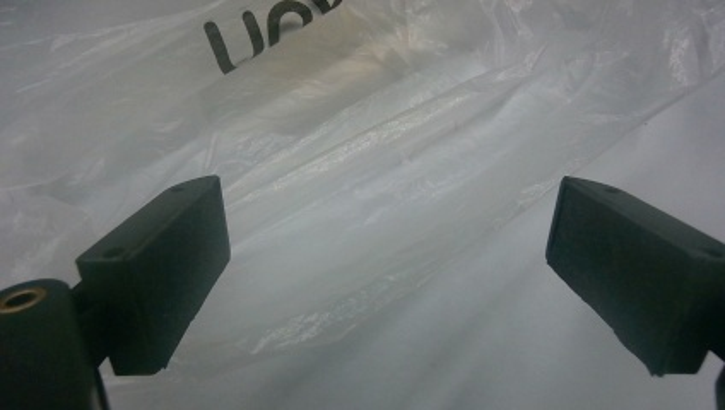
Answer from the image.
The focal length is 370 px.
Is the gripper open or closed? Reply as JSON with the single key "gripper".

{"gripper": "open"}

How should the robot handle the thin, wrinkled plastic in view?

Pinch a raised fold of the plastic and lift it slowly so it doesn't slip or tear.

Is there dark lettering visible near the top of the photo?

Yes, part of some dark lettering is visible near the top.

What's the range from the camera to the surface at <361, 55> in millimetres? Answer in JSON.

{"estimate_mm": 240}

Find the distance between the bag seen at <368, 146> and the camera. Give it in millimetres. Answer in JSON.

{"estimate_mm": 179}

